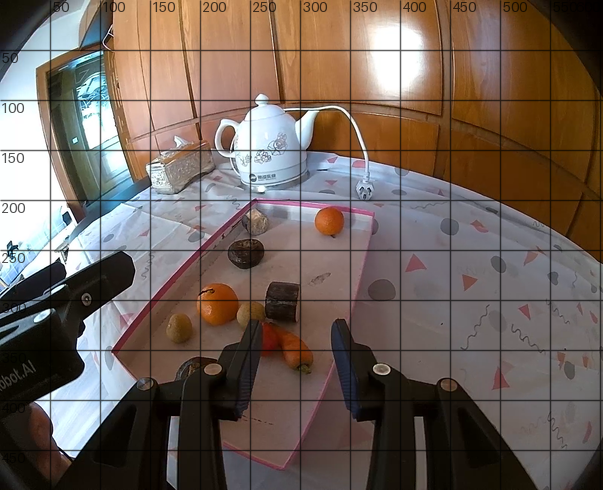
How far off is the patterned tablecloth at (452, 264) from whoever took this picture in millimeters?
258 millimeters

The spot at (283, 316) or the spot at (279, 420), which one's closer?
The spot at (279, 420)

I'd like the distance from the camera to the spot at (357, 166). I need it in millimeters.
452 millimeters

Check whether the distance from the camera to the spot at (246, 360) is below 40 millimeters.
No

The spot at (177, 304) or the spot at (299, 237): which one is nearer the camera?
The spot at (177, 304)

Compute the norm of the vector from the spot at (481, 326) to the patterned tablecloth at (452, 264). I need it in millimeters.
99 millimeters

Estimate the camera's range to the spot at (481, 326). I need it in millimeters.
185 millimeters

